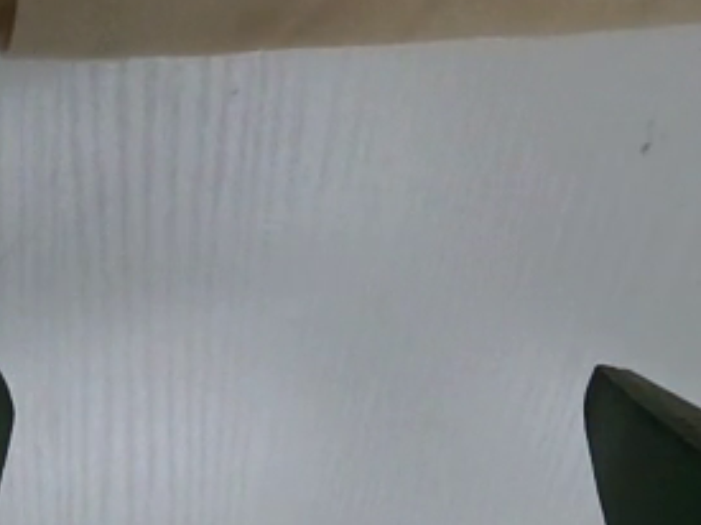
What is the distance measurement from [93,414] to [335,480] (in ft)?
0.23

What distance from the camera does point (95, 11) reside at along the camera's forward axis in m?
0.17

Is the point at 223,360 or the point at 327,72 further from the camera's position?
the point at 223,360

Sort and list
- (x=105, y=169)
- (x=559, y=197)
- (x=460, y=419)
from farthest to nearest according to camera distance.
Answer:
1. (x=460, y=419)
2. (x=559, y=197)
3. (x=105, y=169)

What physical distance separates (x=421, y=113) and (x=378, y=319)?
0.169 ft

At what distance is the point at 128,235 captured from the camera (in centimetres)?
20.0

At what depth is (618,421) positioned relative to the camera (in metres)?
0.14

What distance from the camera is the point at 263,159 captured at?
20.2 cm

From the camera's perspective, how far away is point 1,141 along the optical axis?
181 mm

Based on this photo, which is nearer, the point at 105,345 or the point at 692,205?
the point at 105,345

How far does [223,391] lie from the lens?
22.8 centimetres

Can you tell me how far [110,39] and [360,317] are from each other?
3.50 inches

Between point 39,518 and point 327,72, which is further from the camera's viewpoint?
point 39,518

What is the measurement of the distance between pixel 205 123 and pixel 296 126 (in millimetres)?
19

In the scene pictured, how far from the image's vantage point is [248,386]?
230 mm

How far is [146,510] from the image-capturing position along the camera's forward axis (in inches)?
9.39

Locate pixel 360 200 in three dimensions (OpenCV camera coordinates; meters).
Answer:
(0.002, -0.013, 0.216)

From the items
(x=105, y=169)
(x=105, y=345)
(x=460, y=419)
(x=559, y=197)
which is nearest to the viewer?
(x=105, y=169)

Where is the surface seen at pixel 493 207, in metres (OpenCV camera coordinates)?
(0.032, -0.013, 0.231)

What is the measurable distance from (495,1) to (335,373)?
92mm

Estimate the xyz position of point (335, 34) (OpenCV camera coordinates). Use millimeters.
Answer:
(-3, -44, 194)

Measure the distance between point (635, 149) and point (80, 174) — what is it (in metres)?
0.13

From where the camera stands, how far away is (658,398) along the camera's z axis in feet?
0.42
